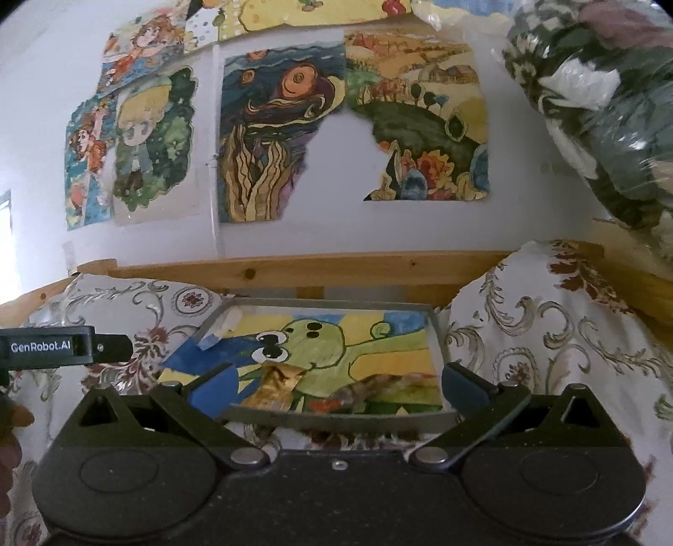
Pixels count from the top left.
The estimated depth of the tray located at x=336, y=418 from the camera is 0.302 meters.
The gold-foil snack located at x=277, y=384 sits 0.376 meters from the camera.
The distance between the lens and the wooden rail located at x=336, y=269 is 0.535 meters.
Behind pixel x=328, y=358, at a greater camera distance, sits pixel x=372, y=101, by 0.067 meters.
